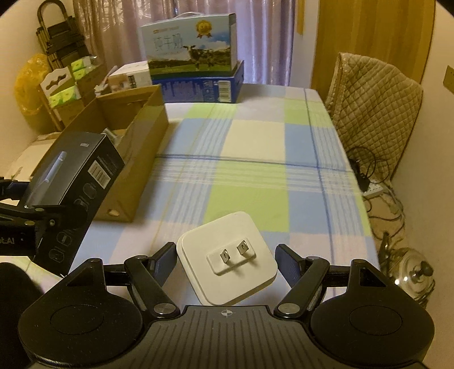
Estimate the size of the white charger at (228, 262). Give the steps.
Physical size: about 5.2 cm
Endpoints: (209, 222), (245, 298)
Size in the image = sqrt((245 - 209)^2 + (298 - 222)^2) = 84 px
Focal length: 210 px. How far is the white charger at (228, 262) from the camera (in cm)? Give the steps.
Distance from the camera = focal length * physical size / size in the image = 210 * 5.2 / 84 = 13.0 cm
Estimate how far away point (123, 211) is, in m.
0.340
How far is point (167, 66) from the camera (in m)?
0.557
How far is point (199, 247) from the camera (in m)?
0.125
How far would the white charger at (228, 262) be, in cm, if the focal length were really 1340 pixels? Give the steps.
Distance from the camera = focal length * physical size / size in the image = 1340 * 5.2 / 84 = 83.0 cm
